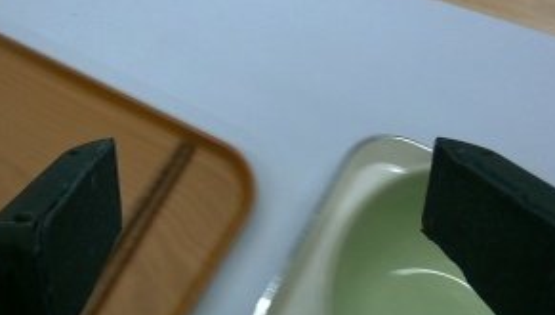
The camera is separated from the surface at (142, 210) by 22.1 cm.
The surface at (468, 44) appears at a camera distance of 31.6 cm.
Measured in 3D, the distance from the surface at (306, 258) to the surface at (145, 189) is 9.5 cm.
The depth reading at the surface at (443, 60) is 30.6 cm.
